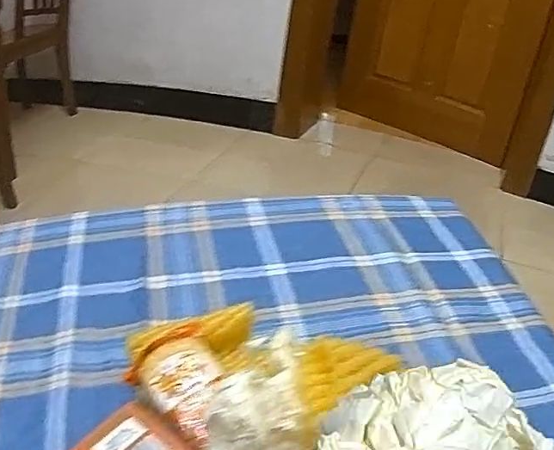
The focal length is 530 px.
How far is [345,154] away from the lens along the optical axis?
76.24 inches

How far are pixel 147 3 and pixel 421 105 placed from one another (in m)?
1.195

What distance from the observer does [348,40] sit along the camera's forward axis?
86.06 inches

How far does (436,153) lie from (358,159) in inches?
13.51

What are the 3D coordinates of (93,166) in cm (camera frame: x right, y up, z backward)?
(-66.2, 23.0, -181.5)

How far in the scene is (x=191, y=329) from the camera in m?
0.275

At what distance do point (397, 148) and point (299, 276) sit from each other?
173.4cm

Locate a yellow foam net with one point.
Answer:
(343, 372)

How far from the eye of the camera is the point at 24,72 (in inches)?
90.53

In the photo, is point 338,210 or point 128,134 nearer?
point 338,210

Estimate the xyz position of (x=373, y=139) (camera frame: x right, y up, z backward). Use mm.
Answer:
(369, 343, -2078)

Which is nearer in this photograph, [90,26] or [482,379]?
[482,379]

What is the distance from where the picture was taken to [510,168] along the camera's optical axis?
176.6 cm

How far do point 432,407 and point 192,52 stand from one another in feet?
6.854

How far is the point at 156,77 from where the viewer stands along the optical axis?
2.128 m

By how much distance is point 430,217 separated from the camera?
46.0 centimetres

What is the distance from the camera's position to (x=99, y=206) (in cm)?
157.8

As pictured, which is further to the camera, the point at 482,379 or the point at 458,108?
the point at 458,108
